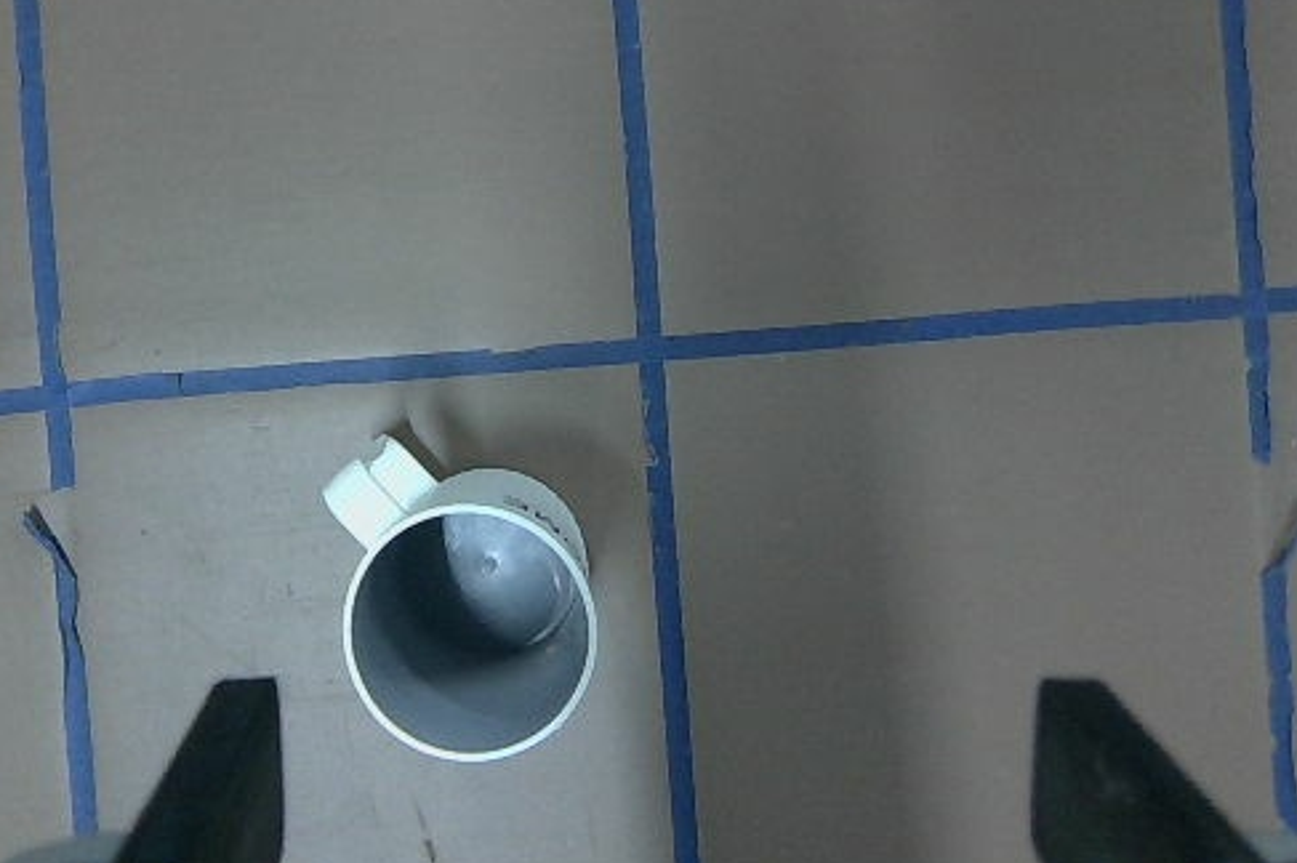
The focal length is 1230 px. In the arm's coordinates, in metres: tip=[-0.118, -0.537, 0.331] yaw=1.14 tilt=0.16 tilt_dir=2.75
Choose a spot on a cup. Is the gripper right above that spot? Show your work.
Cup: pixel (472, 627)
Spot straight below the gripper: (598, 451)
Error right in the image: about -0.053 m
Error up in the image: about -0.069 m
Image right, in the arm's axes = (cos(yaw), sin(yaw)) = (cos(1.14), sin(1.14)) = (0.418, 0.909)
Image up, in the arm's axes = (-sin(yaw), cos(yaw)) = (-0.909, 0.418)
Move = error right * image right + error up * image up = -0.053 * (0.418, 0.909) + (-0.069) * (-0.909, 0.418) = (0.041, -0.077) m
Target = tip + move = (-0.118, -0.537) + (0.041, -0.077) = (-0.077, -0.614) m
Distance to move = sqrt(0.041^2 + (-0.077)^2) = 0.087 m
Lined up (within 0.02 m)? 0.087 >= 0.02, so no
